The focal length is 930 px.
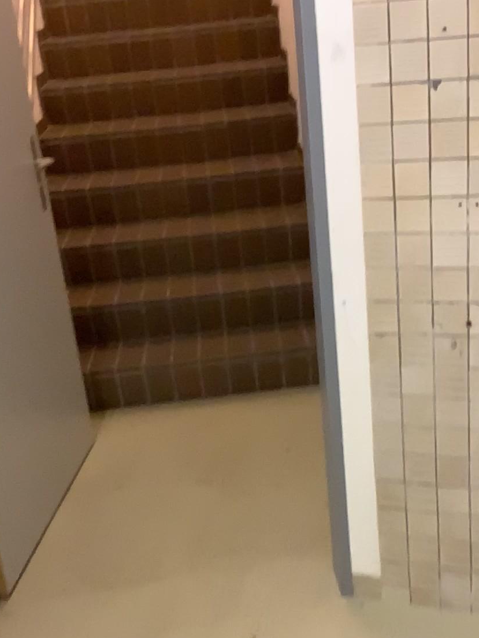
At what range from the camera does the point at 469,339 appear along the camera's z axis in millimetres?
1944

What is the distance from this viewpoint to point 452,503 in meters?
2.10

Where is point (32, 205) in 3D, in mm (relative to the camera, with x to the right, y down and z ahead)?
(-650, -355, 2958)

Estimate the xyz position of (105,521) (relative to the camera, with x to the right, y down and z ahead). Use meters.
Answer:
(-0.41, 0.62, 2.83)

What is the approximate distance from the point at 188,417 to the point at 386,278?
64.7 inches

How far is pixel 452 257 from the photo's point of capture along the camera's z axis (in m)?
1.90

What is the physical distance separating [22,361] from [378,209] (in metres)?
1.28

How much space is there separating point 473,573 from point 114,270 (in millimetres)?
2283

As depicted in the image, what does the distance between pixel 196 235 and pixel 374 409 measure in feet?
6.92

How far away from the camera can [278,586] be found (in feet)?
7.92

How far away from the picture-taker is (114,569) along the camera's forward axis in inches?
101

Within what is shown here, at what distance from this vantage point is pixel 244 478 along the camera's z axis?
3004mm

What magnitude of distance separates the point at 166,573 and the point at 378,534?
66 centimetres

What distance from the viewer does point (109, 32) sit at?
188 inches

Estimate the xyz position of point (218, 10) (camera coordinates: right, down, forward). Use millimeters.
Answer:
(-108, -1593, 4912)

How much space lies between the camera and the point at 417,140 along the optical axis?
1854mm

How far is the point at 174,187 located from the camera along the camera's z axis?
4162mm
